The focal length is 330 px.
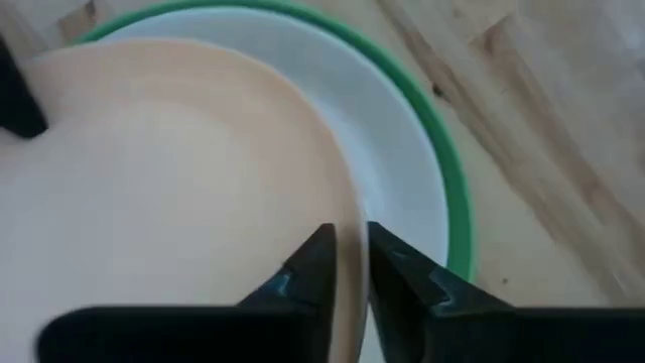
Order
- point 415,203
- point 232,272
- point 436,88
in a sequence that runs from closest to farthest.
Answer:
point 232,272
point 415,203
point 436,88

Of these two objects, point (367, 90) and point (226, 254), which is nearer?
point (226, 254)

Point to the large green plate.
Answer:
[459,192]

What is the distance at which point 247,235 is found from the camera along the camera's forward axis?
13.4cm

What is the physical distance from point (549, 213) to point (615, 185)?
50 millimetres

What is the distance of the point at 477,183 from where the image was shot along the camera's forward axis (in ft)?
0.700

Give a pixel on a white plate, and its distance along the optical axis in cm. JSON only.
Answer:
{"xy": [404, 172], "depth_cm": 19.4}

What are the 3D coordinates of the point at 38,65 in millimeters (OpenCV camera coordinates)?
(-119, -47, 136)

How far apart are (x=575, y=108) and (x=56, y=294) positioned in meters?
0.307

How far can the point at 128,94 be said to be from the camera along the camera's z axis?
0.464ft

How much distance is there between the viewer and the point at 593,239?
0.709 ft

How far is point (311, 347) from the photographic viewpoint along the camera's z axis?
4.5 centimetres

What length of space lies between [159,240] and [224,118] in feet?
0.187

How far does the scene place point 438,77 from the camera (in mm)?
214

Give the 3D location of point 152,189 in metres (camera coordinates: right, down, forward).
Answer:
(-0.071, 0.004, 0.137)

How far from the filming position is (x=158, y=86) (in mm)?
142

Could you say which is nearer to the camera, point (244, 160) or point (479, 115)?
point (244, 160)

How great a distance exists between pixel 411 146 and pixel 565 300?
0.489 feet

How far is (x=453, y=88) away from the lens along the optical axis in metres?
0.215
